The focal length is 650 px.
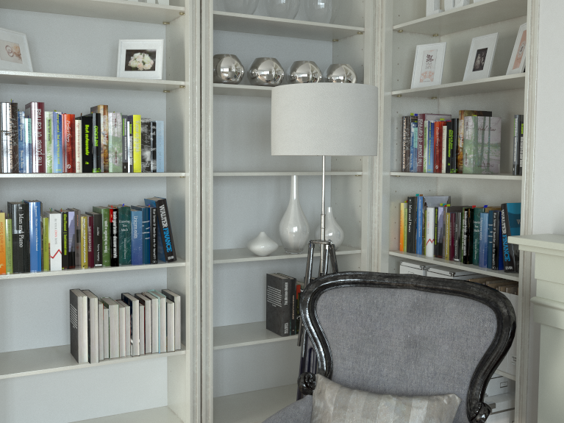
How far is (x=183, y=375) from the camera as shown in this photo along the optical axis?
3.10m

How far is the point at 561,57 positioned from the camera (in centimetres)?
240

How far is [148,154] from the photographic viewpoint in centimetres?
288

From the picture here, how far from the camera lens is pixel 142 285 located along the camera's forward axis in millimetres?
3209

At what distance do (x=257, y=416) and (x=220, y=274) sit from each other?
0.73m

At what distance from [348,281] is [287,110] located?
0.69 m

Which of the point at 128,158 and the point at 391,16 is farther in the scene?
the point at 391,16

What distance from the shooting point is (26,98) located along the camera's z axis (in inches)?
114

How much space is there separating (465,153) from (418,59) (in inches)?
22.7

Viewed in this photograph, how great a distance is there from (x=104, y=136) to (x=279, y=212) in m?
1.13

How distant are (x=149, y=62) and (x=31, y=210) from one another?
82cm

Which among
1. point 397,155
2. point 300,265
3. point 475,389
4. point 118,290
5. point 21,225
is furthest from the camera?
point 300,265

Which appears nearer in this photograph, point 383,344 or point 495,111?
point 383,344

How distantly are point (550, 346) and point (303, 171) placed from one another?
1622 mm

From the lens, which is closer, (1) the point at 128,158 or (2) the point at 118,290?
(1) the point at 128,158

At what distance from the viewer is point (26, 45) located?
2724mm

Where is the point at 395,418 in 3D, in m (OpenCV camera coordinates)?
(0.37, 0.68, 2.17)

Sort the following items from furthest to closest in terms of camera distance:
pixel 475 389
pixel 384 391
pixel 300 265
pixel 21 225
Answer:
1. pixel 300 265
2. pixel 21 225
3. pixel 384 391
4. pixel 475 389

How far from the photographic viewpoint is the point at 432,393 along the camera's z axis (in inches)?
89.5

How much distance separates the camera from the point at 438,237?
10.4 ft

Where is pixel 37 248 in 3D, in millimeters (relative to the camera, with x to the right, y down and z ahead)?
(-1012, 153, 2669)

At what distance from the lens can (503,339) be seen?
7.09ft

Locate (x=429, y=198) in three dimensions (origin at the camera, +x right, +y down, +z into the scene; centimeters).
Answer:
(73, -6, 326)
